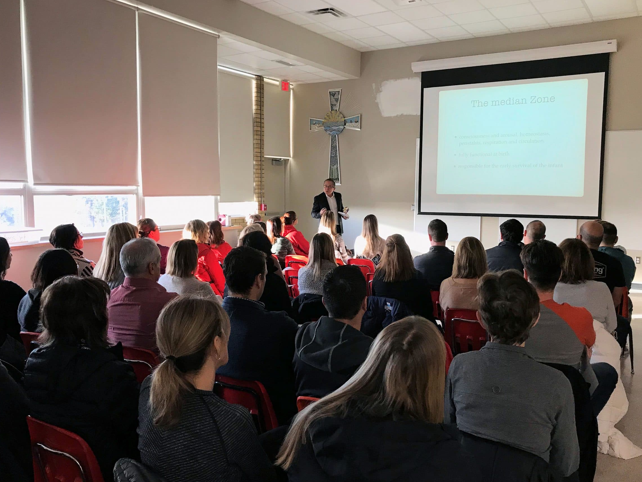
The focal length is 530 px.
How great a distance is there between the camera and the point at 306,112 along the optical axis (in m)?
9.99

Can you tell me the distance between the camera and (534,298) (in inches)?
70.8

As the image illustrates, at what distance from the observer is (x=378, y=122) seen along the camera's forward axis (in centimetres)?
928

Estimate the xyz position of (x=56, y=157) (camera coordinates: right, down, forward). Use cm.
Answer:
(-260, -82, 525)

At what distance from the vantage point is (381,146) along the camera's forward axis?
9295mm

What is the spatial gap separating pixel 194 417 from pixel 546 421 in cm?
104

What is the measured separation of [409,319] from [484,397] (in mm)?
510

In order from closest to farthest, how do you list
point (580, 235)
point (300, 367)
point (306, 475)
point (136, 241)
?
point (306, 475) → point (300, 367) → point (136, 241) → point (580, 235)

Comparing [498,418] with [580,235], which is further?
[580,235]

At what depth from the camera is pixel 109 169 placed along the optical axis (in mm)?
5823

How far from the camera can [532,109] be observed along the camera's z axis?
782cm

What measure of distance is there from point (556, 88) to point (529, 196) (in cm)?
158

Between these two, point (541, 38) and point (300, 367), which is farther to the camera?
point (541, 38)

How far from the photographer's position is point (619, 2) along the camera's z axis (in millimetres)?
6578

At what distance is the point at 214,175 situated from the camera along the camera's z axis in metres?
7.24

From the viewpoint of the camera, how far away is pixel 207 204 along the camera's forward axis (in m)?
7.60

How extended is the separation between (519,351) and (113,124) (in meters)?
5.31

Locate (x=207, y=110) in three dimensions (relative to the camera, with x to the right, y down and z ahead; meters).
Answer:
(-1.49, -1.72, 7.03)

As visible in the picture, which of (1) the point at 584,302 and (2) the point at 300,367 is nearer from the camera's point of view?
(2) the point at 300,367

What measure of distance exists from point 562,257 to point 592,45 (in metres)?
6.15

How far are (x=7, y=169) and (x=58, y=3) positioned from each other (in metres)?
1.68

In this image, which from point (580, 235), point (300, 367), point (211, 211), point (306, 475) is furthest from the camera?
point (211, 211)

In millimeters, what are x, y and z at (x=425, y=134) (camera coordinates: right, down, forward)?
(1734, -1755, 8764)
